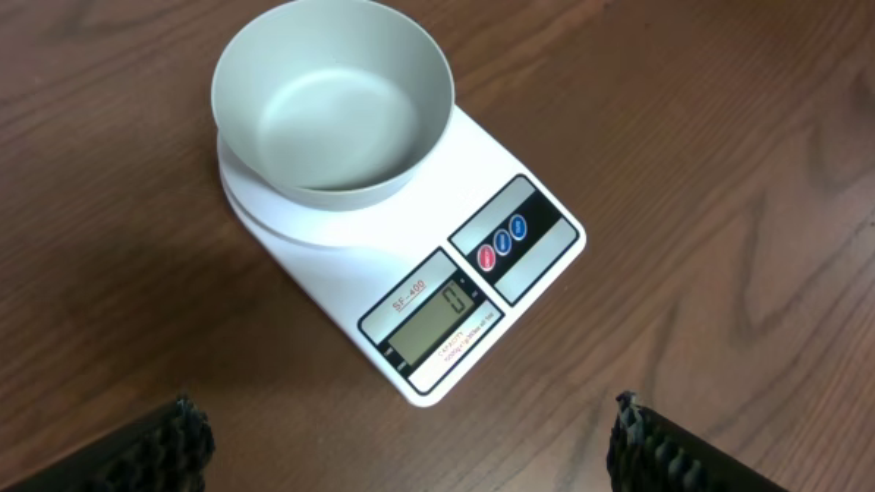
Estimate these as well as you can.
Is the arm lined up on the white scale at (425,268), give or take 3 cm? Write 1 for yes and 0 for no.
0
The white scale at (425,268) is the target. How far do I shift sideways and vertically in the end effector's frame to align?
right 0.007 m, then down 0.051 m
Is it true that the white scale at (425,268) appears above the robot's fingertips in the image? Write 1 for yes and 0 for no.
1
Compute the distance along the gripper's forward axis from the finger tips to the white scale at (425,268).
0.175 m
